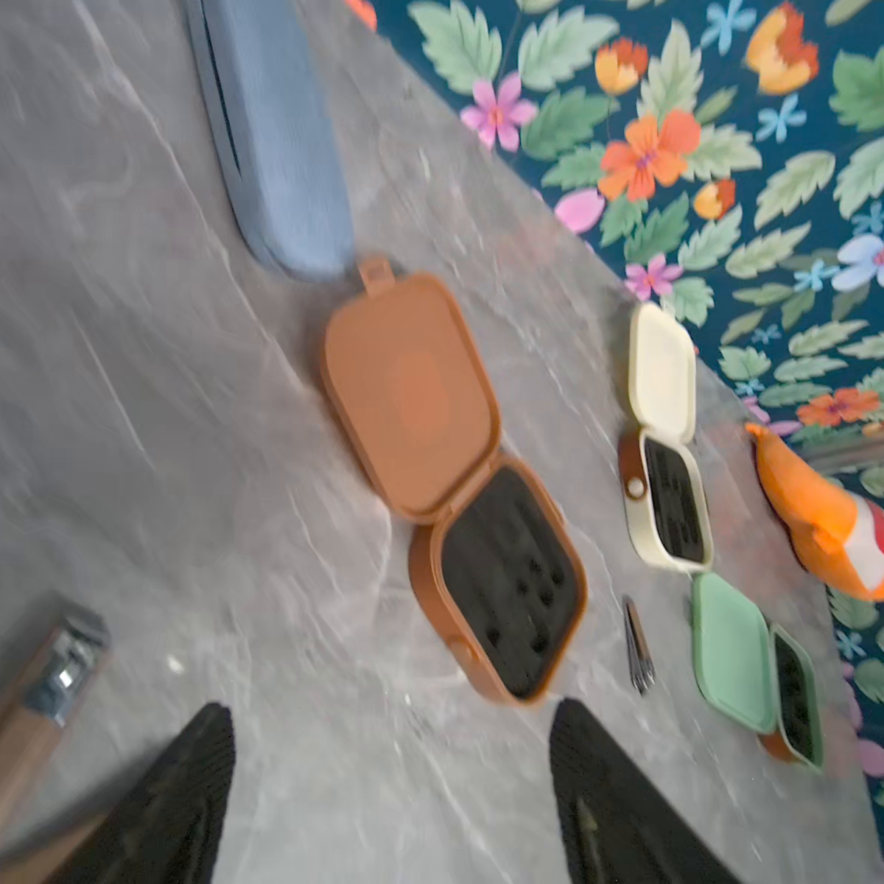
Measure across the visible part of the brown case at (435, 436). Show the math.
Real span ~ 23.4 cm
Endpoints: (359, 265), (546, 687)
Span in pixels = sqrt((546 - 359)**2 + (687 - 265)**2) = 462 px
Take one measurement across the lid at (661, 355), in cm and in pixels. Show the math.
Real span ~ 11.6 cm
Endpoints: (661, 308), (661, 435)
Span in pixels = 435 - 308 = 127 px
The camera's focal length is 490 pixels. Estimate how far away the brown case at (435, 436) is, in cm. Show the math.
Depth = focal length * real span / span in pixels = 490 * 23.4 / 462 = 24.8 cm
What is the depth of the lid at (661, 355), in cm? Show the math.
Depth = focal length * real span / span in pixels = 490 * 11.6 / 127 = 44.8 cm
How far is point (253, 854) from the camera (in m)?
0.177
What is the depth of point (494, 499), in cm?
28.6
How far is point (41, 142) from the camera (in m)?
0.198
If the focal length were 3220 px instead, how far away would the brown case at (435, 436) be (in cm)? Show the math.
Depth = focal length * real span / span in pixels = 3220 * 23.4 / 462 = 163.1 cm
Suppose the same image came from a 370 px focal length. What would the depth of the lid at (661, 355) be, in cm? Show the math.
Depth = focal length * real span / span in pixels = 370 * 11.6 / 127 = 33.8 cm
